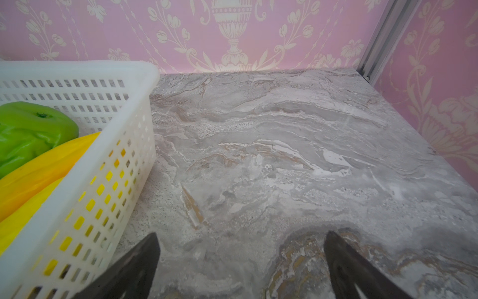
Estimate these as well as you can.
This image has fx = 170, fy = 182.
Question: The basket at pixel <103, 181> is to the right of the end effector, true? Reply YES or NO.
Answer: NO

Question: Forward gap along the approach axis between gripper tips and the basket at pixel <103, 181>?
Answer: The basket at pixel <103, 181> is 3.5 centimetres ahead.

